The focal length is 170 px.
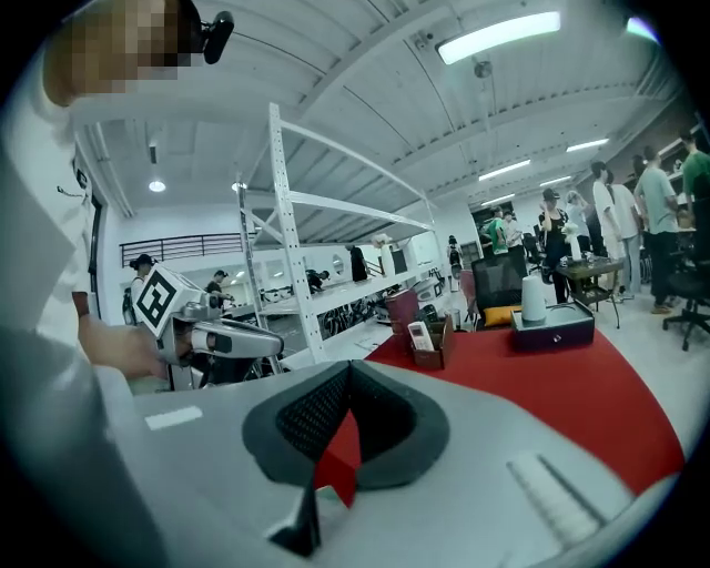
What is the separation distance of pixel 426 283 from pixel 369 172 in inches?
51.02

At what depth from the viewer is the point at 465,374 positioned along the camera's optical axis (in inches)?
14.37

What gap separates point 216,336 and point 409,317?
0.59 metres

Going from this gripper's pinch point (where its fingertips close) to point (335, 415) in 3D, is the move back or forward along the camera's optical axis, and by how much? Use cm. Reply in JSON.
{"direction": "back", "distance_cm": 2.6}

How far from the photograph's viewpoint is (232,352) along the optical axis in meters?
0.16

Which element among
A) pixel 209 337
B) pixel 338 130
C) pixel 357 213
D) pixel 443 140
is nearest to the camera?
pixel 209 337

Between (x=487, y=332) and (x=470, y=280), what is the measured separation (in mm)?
1450

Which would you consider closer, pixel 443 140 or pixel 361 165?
pixel 361 165

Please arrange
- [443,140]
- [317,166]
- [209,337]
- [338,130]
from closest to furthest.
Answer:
[209,337], [317,166], [338,130], [443,140]

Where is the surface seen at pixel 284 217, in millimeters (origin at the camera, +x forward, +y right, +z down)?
(543, -235, -208)

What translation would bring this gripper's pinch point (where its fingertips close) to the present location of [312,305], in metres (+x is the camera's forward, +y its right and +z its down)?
(0.454, -0.129, 0.042)

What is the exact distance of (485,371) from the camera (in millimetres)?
342

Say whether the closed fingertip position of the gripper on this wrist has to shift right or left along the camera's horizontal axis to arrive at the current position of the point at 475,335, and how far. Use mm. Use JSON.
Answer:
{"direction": "right", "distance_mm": 472}

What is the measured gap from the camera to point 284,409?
5.0 centimetres

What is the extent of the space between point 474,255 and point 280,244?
5216mm

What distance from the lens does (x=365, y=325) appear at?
4.543ft

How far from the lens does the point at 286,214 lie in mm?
551

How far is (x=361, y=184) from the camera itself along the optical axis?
4.503 feet

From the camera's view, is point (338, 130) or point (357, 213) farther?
point (338, 130)

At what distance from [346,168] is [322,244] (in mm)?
650

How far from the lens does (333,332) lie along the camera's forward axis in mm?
2170

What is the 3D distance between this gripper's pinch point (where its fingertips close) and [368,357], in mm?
590

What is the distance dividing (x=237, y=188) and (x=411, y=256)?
6.962 feet

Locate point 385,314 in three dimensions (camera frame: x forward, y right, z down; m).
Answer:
(1.313, 0.267, 0.295)

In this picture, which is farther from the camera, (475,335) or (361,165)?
(361,165)

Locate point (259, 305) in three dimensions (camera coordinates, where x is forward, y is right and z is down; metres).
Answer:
(0.938, -0.566, 0.170)

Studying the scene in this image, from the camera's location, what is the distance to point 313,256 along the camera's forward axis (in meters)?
4.52
